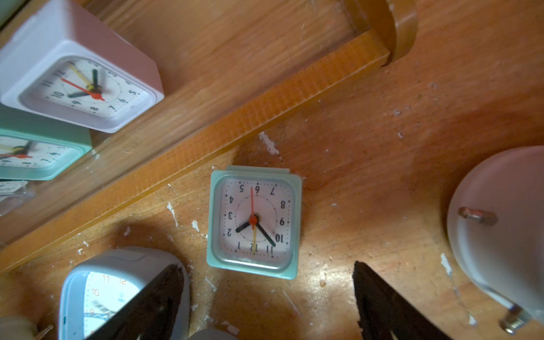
If a sideways scanning beam hits the teal clock at [255, 196] after the tiny white square alarm clock at [78, 77], is it travelling toward the right or left?
right
Cutting away the image from the bottom up, is the teal clock at [255, 196] gone before the tiny white square alarm clock at [78, 77]?
yes
If you cut out the teal clock at [255, 196] and the tiny white square alarm clock at [78, 77] and pasted them in a row keeping their left-to-right order, which would be leftmost, the tiny white square alarm clock at [78, 77] or the teal clock at [255, 196]?
the tiny white square alarm clock
